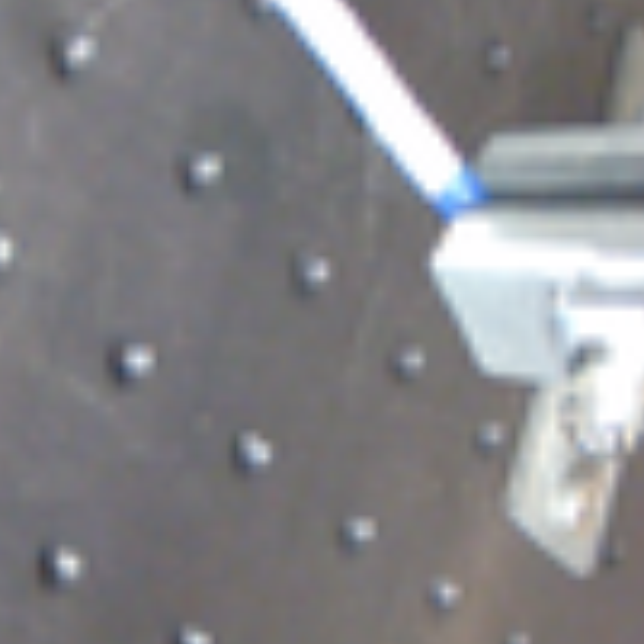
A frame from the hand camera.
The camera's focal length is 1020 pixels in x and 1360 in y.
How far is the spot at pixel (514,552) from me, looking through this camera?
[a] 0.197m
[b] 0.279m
a
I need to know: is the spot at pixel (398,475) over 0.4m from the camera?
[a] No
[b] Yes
a
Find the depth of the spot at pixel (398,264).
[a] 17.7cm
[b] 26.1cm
a
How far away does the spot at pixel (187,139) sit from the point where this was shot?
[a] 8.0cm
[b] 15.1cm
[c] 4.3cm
b
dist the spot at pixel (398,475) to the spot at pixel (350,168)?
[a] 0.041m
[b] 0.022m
a
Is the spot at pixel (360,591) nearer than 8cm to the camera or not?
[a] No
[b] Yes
a
